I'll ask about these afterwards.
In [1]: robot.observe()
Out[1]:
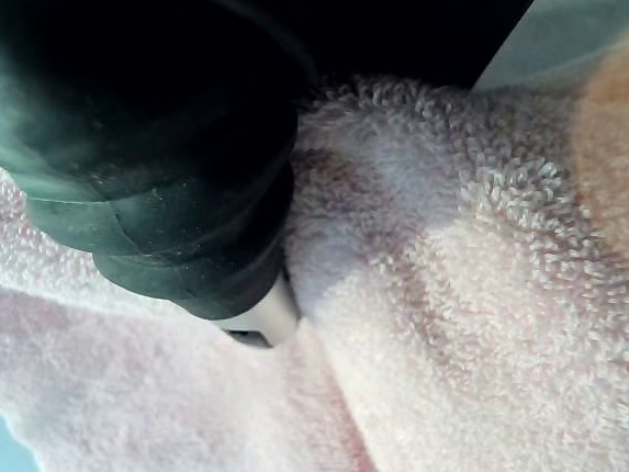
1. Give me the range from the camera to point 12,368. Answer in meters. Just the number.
0.114
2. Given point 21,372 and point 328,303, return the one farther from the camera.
point 21,372
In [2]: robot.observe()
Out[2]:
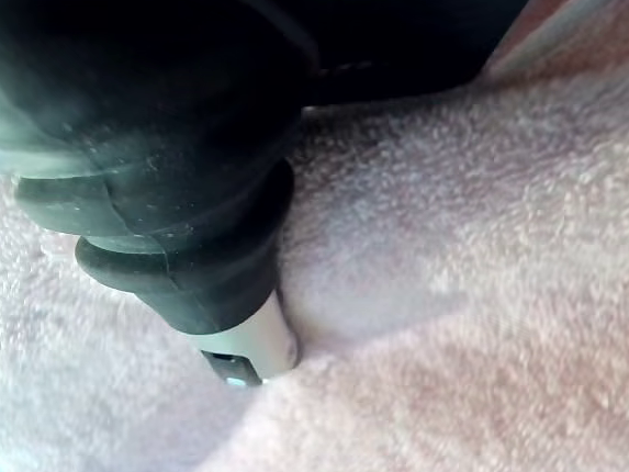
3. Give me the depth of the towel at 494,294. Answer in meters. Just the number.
0.089
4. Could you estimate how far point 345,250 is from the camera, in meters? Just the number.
0.088
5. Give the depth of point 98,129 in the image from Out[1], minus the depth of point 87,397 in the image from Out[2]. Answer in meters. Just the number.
-0.057
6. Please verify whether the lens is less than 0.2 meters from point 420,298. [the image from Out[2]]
Yes
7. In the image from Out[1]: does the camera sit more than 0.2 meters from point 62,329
No
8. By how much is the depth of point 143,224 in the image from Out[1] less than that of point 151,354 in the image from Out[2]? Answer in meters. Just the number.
0.048
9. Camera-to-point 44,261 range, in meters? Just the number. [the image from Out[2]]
0.101
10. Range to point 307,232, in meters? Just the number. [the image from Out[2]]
0.088
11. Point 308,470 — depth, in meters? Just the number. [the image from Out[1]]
0.108
